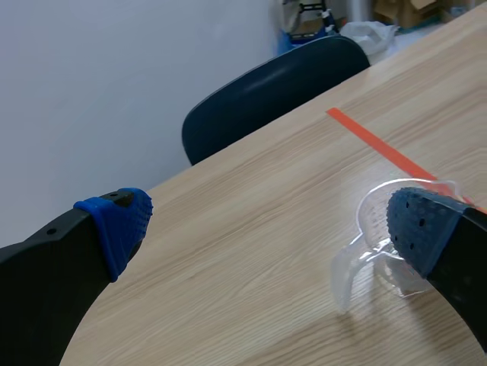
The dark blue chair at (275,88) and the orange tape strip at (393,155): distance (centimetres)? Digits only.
30.5
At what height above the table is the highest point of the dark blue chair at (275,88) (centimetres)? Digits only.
6.8
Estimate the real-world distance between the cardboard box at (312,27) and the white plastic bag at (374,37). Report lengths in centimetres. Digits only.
46.0
